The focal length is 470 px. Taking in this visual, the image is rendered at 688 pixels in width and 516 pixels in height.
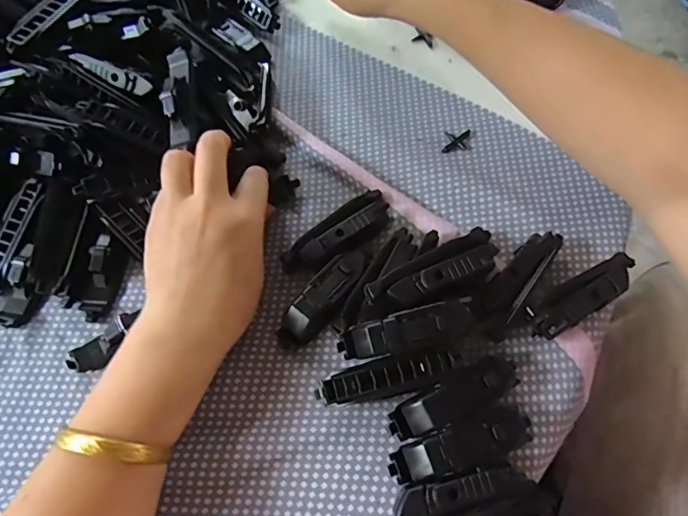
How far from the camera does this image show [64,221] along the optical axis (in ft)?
0.980

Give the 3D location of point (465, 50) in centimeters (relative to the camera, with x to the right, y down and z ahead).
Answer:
(8.0, -13.7, 30.6)

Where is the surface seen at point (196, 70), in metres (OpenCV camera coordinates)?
(-0.103, -0.131, 0.325)

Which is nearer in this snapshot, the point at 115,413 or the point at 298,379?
the point at 115,413

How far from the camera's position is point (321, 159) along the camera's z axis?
334mm

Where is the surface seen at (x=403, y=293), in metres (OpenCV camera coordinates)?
(0.033, 0.020, 0.255)

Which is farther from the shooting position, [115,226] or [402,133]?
[402,133]

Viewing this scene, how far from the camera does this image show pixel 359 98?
36.8 centimetres

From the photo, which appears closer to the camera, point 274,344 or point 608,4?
point 274,344

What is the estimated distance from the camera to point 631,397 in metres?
0.383

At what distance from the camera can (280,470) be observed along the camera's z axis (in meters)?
0.255

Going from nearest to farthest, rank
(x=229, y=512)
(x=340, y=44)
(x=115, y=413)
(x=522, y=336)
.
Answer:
(x=115, y=413) → (x=229, y=512) → (x=522, y=336) → (x=340, y=44)

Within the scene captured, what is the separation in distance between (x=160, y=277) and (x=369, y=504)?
0.165 m

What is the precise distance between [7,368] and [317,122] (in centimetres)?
26.3

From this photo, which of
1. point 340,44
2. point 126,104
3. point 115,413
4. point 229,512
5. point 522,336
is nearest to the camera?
point 115,413

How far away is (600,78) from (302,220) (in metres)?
0.199

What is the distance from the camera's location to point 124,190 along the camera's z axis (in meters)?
0.307

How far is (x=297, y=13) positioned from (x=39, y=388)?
13.95 inches

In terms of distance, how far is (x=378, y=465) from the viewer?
25.5 cm

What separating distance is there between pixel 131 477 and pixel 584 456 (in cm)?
37.9

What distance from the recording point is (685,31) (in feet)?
4.999

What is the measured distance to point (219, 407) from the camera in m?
0.268

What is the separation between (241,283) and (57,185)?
155 millimetres
